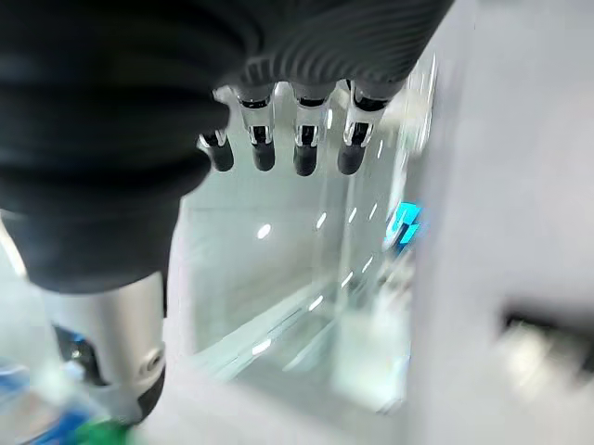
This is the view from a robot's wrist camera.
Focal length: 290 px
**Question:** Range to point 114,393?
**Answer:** Approx. 76 millimetres

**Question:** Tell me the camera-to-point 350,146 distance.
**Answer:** Approx. 158 millimetres

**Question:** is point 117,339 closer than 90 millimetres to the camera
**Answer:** Yes

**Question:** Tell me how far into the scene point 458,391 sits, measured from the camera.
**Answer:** Approx. 530 millimetres

